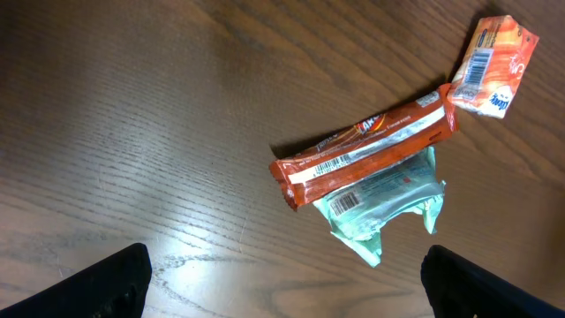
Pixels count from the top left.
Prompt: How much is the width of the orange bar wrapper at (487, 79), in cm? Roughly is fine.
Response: 5 cm

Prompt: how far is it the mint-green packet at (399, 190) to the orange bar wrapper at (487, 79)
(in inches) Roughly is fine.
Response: 5 in

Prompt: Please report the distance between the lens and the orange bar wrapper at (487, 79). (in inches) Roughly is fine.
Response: 9 in

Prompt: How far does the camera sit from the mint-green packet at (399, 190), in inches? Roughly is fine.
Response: 10 in

